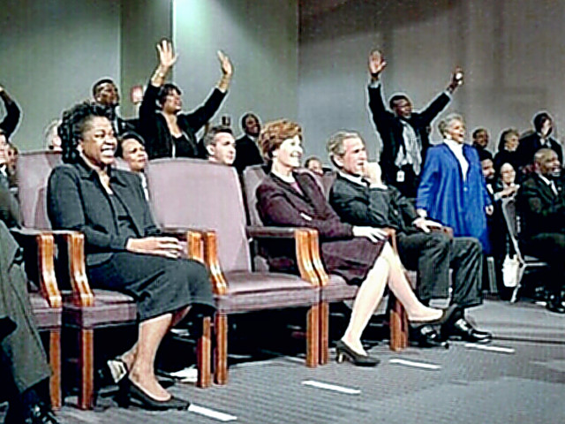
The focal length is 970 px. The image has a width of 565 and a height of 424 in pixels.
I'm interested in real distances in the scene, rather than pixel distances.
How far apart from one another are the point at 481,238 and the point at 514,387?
90.7 inches

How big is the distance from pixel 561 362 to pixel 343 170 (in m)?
1.35

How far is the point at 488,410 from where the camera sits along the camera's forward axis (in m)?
3.35

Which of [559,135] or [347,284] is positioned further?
[559,135]

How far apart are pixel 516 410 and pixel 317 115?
689 cm

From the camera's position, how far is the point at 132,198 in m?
3.65

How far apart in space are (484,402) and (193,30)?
5806 mm

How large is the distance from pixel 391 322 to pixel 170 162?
134cm

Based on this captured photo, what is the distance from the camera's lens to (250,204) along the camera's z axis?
14.4 ft

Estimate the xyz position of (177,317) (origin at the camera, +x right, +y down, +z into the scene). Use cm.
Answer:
(-37, 38, 347)

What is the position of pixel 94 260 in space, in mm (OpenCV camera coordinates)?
(-670, 171, 3452)

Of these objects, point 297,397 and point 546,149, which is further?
point 546,149

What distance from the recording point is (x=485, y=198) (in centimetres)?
630

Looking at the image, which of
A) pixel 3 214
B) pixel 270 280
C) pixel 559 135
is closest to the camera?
pixel 3 214

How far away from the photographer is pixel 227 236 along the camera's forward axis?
418cm

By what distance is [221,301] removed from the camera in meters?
3.69

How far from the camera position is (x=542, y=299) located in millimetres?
6753

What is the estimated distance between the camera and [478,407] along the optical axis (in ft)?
11.1

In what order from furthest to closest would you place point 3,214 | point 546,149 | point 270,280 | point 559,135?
1. point 559,135
2. point 546,149
3. point 270,280
4. point 3,214

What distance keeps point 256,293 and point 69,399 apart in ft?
2.69

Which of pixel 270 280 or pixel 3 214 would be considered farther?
pixel 270 280

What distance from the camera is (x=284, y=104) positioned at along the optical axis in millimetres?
9721

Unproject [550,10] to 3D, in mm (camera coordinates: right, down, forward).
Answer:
(2359, -1776, 8456)
